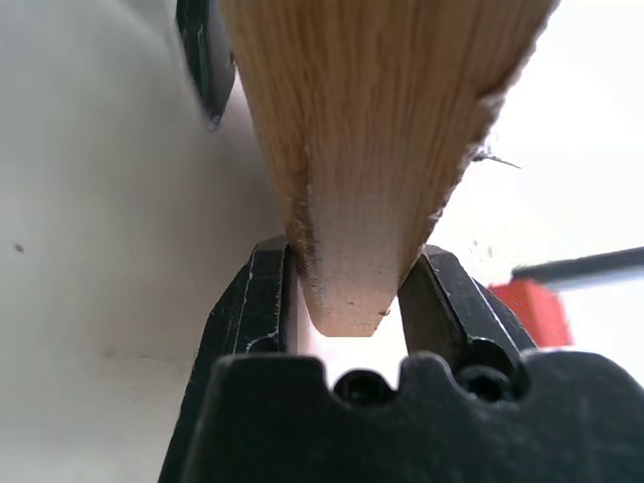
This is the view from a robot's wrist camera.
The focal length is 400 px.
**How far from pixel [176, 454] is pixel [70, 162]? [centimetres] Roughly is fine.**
9

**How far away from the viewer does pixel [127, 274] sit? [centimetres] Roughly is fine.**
12

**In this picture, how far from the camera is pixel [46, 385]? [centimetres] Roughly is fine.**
10

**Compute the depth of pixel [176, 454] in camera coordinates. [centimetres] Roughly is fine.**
6

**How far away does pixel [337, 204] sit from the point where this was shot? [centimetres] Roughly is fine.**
6

